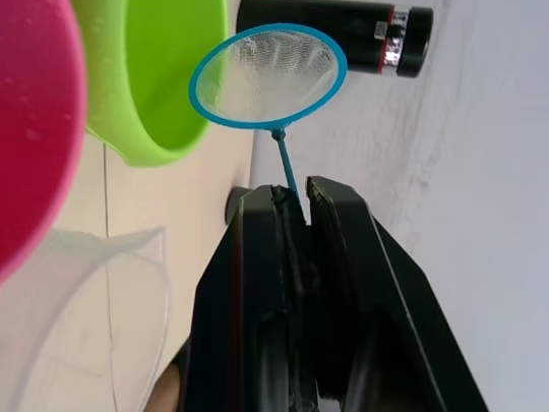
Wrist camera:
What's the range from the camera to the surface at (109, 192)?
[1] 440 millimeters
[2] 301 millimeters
[2]
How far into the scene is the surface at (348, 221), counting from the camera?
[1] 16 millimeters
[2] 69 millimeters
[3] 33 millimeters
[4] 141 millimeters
[2]
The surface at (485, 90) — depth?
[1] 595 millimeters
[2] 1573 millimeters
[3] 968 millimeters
[1]
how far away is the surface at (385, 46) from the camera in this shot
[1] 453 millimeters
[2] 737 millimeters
[1]
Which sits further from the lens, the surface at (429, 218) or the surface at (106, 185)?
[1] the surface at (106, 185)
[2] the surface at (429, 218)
[2]
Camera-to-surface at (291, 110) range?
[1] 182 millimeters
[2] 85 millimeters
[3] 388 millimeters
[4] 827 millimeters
[1]
